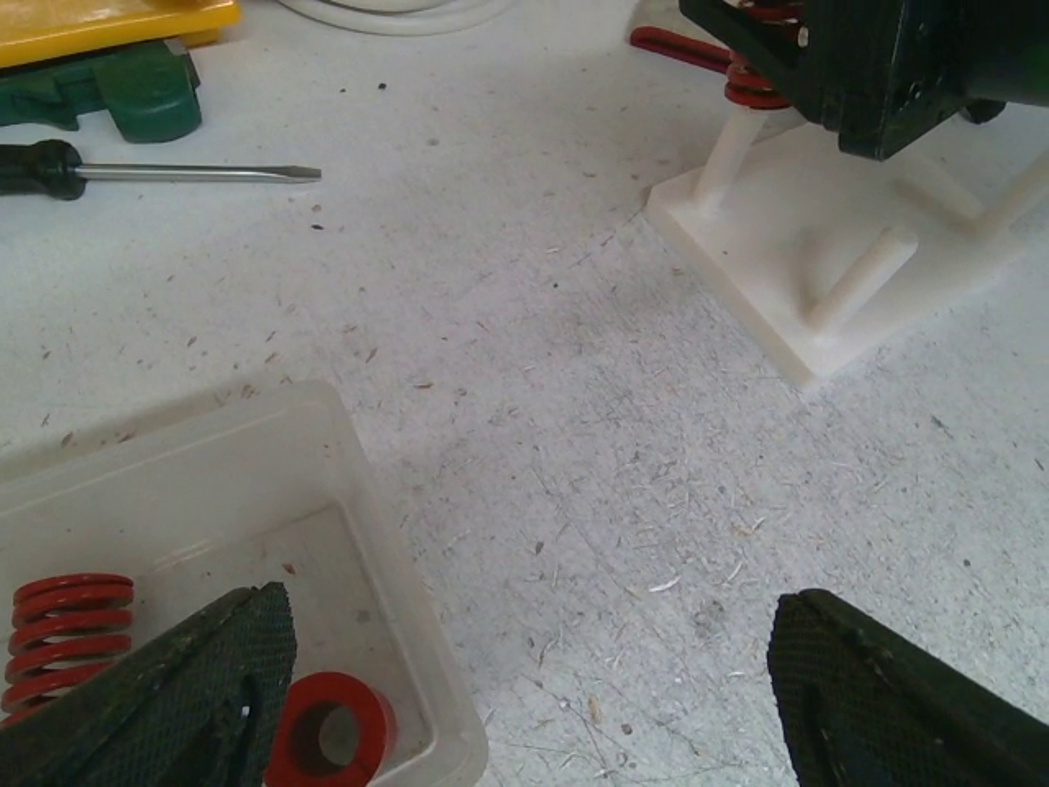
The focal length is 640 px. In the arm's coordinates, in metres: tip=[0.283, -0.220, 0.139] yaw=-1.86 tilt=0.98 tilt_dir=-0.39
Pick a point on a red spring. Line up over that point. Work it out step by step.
Red spring: pixel (68, 618)
Going straight down, the gripper lands at: (489, 704)
Gap right in the picture ~ -0.120 m
Gap up in the picture ~ 0.018 m
Picture right, in the arm's axes = (cos(yaw), sin(yaw)) = (cos(-1.86), sin(-1.86)) = (-0.285, -0.958)
Picture up, in the arm's axes = (-sin(yaw), cos(yaw)) = (0.958, -0.285)
Move = gap right * picture right + gap up * picture up = -0.120 * (-0.285, -0.958) + 0.018 * (0.958, -0.285) = (0.051, 0.110) m
Goal = tip + move = (0.283, -0.220) + (0.051, 0.110) = (0.334, -0.110) m
Length of the move = sqrt(0.051**2 + 0.110**2) = 0.121 m
Lined up already (within 0.02 m)? 0.121 >= 0.02, so no
